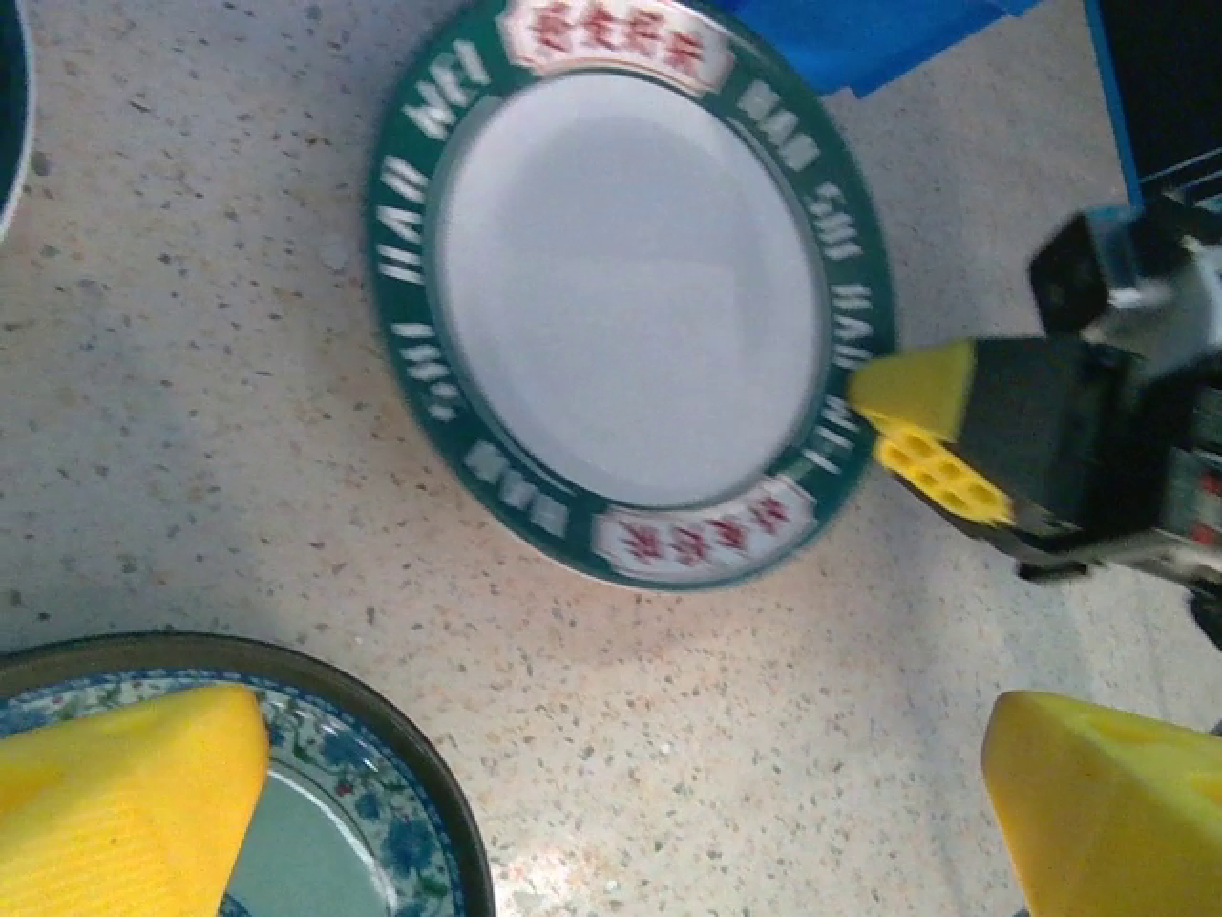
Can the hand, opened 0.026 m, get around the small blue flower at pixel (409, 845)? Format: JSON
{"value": true}

